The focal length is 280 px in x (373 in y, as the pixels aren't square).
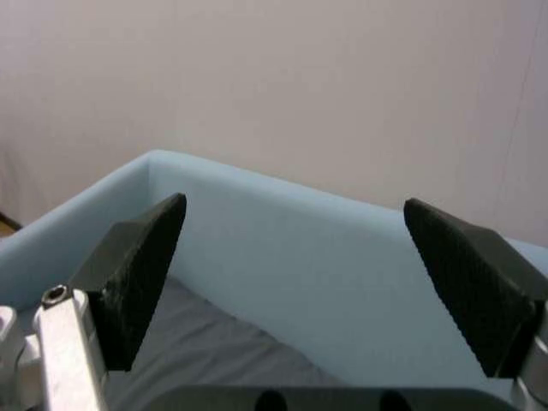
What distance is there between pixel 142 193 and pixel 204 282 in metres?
0.349

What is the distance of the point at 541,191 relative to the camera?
654 mm

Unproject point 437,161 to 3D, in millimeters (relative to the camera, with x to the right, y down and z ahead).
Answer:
(457, -95, 752)

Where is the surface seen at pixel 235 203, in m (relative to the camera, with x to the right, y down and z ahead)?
(-0.116, -0.011, 0.925)

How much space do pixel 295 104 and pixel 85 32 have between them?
1.181m

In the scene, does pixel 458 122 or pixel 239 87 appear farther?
pixel 239 87

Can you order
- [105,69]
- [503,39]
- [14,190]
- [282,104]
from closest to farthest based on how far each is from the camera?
1. [503,39]
2. [282,104]
3. [105,69]
4. [14,190]

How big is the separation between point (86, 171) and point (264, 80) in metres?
1.206

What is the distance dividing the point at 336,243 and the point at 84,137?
148.6 centimetres

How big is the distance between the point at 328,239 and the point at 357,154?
23.3 centimetres

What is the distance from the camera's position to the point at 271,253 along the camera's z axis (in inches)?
34.50

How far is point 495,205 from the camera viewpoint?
703mm

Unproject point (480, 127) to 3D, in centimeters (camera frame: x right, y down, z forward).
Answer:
(53.3, -15.4, 69.6)

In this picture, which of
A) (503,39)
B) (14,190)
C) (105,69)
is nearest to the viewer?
(503,39)

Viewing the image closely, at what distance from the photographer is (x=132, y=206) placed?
1.025m

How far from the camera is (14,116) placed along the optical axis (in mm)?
1892

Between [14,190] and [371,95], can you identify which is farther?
[14,190]

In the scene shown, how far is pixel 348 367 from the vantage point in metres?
0.783

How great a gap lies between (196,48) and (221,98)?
18.0 centimetres

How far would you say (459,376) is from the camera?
2.125ft

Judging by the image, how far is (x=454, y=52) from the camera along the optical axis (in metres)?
0.694

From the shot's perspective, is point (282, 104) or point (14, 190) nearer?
point (282, 104)

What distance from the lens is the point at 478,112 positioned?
69.4 cm
